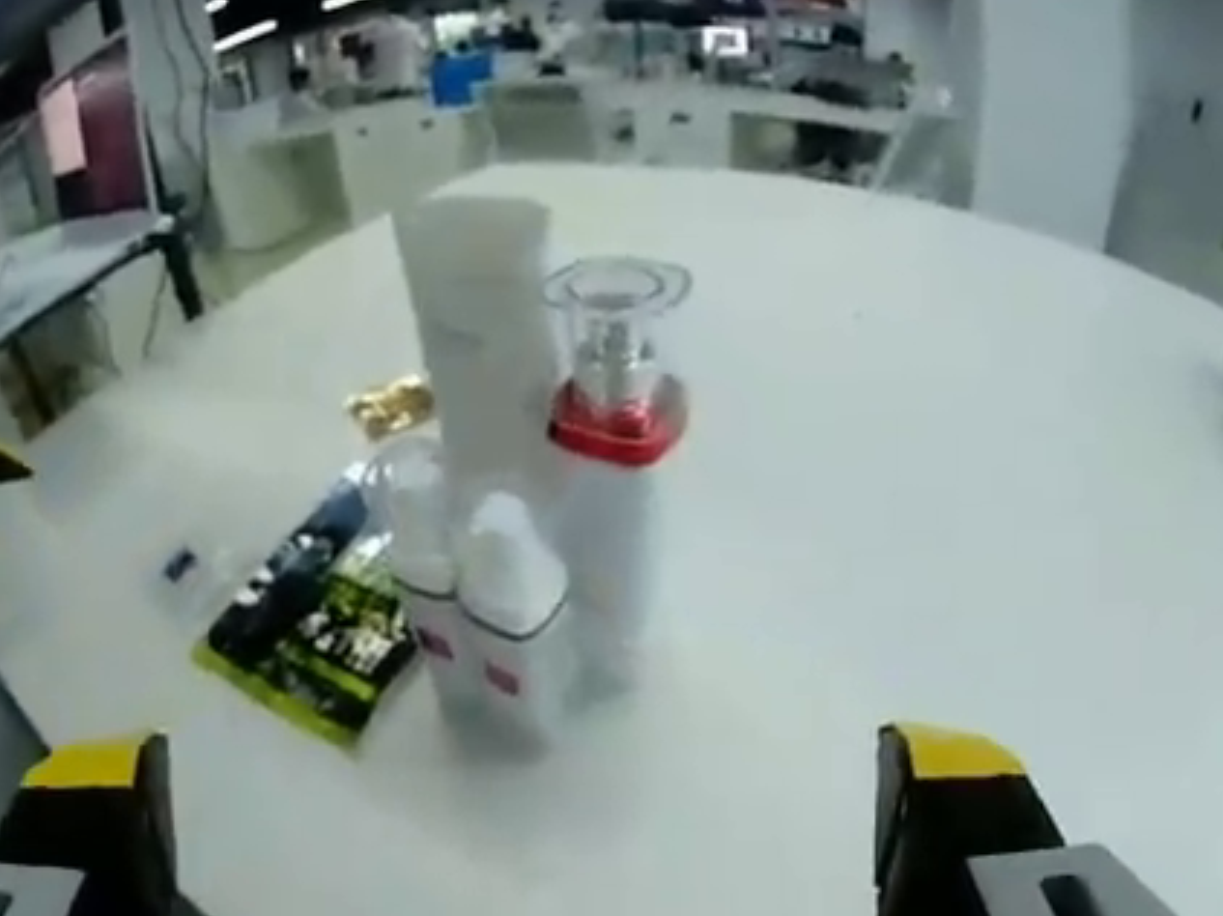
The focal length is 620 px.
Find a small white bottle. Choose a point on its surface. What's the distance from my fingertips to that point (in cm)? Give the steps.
Where the fingertips would meet: pixel (575, 719), depth: about 12.8 cm
Small white bottle: pixel (511, 575), depth: about 17.0 cm
Forward = object depth - fingertip depth = 17.0 - 12.8 = 4.2 cm
Right of the fingertips: about -1.5 cm
Down from the fingertips: about -2.6 cm
Straight-line distance = sqrt(forward^2 + right^2 + down^2) = sqrt(4.2^2 + (-1.5)^2 + (-2.6)^2) = 5.2 cm
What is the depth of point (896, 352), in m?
0.438
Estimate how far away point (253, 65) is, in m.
3.881
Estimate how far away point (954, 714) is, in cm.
20.4
